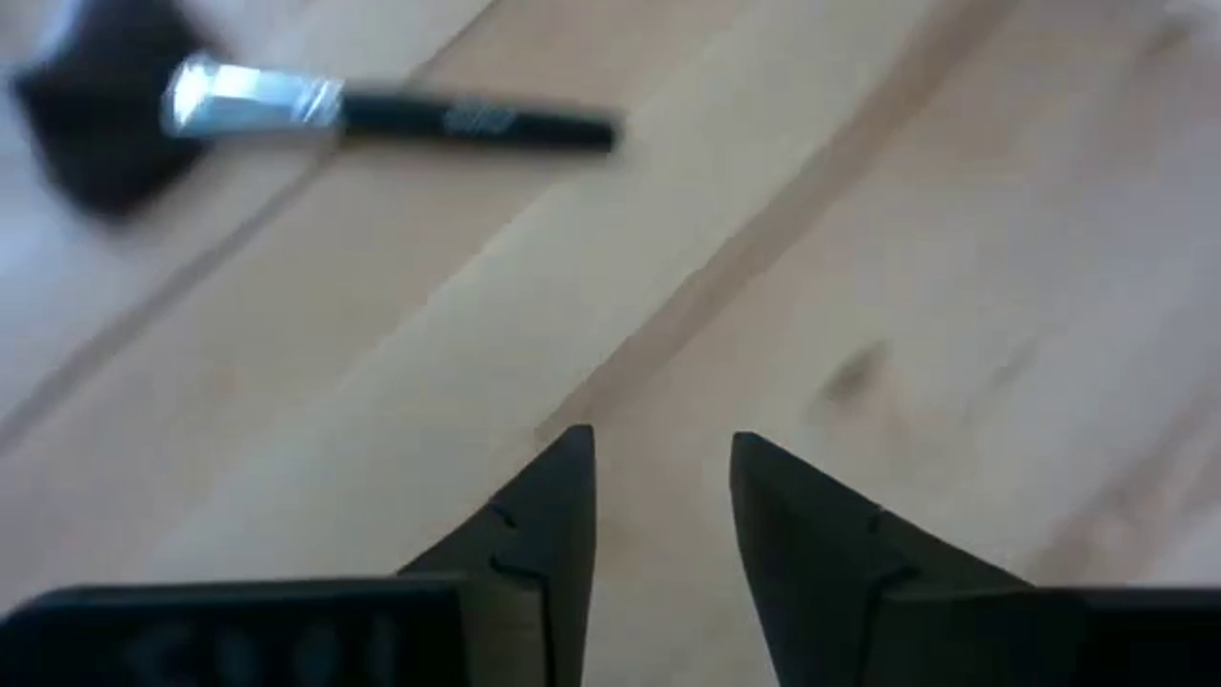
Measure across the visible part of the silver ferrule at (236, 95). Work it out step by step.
Real span ≈ 4.4 cm
Endpoints: (165, 95), (340, 95)
Span in pixels = 340 − 165 = 175 px
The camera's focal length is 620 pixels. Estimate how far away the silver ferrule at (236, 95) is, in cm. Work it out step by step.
Distance from the camera = focal length × real span ÷ span in pixels = 620 × 4.4 ÷ 175 = 15.6 cm
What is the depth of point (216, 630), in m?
0.036
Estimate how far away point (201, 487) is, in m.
0.145
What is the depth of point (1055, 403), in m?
0.156
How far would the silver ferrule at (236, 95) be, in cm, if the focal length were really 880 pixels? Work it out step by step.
Distance from the camera = focal length × real span ÷ span in pixels = 880 × 4.4 ÷ 175 = 22.1 cm
